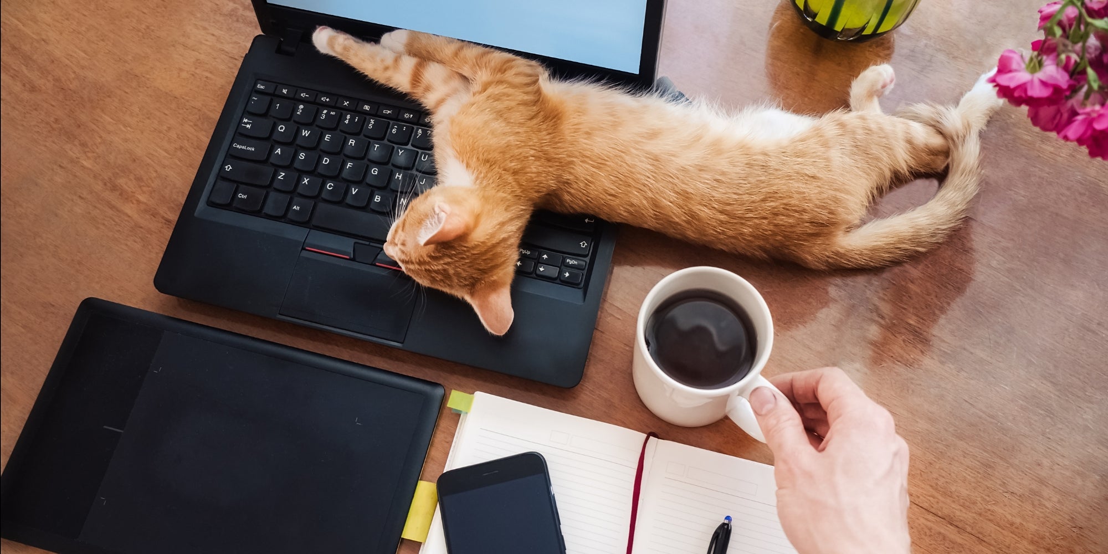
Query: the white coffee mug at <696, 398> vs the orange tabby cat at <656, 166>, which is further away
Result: the orange tabby cat
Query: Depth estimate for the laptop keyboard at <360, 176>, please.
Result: 54.1 centimeters
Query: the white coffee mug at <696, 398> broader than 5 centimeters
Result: yes
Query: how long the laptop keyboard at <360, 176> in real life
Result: 26.9 centimeters
